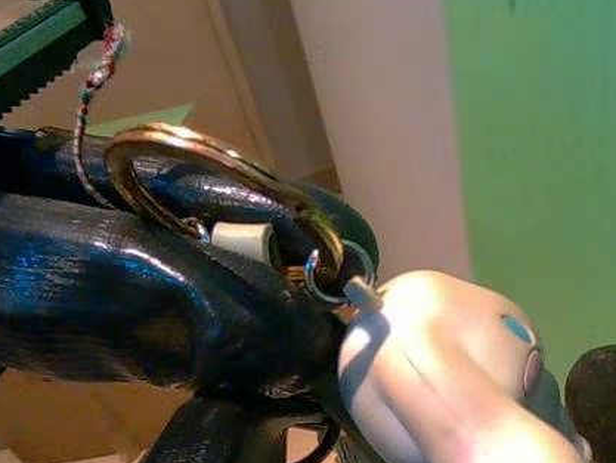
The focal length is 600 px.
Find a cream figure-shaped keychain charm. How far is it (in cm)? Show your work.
Location: (442, 354)
Edge pixels: (377, 449), (535, 385)
Size in pixels = √((535 − 377)² + (449 − 385)²) = 170 px
True size ≈ 2.4 cm
Distance from the camera = focal length × true size ÷ size in pixels = 600 × 2.4 ÷ 170 = 8.5 cm
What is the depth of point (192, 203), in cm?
9.2
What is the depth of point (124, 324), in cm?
8.3
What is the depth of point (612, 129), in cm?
24.8
